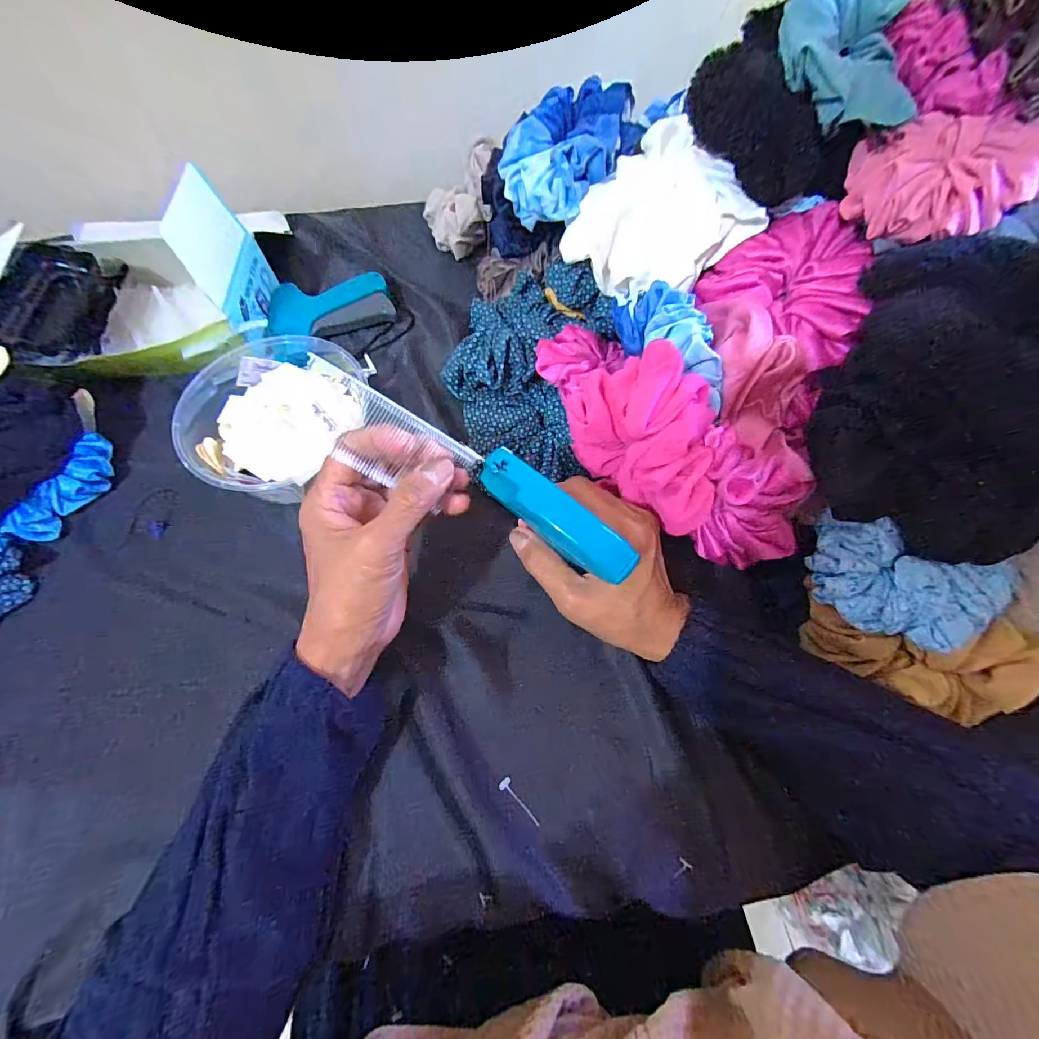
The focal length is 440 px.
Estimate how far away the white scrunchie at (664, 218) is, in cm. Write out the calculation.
Opposite edges: (599, 288), (731, 165)
True span ≈ 13.9 cm
Span in the image = √((731 - 599)² + (288 - 165)²) = 180 px
Distance = focal length × true span / span in the image = 440 × 13.9 / 180 = 34.0 cm
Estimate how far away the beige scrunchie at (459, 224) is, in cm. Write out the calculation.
Opposite edges: (456, 188), (456, 260)
True span ≈ 7.9 cm
Span in the image = 260 - 188 = 72 px
Distance = focal length × true span / span in the image = 440 × 7.9 / 72 = 48.3 cm
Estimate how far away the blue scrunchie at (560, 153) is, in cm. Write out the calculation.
Opposite edges: (627, 82), (514, 214)
True span ≈ 14.3 cm
Span in the image = √((627 - 514)² + (214 - 82)²) = 174 px
Distance = focal length × true span / span in the image = 440 × 14.3 / 174 = 36.2 cm
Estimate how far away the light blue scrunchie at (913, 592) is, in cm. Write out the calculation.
Opposite edges: (814, 529), (1014, 600)
True span ≈ 12.4 cm
Span in the image = √((1014 - 814)² + (600 - 529)²) = 212 px
Distance = focal length × true span / span in the image = 440 × 12.4 / 212 = 25.7 cm
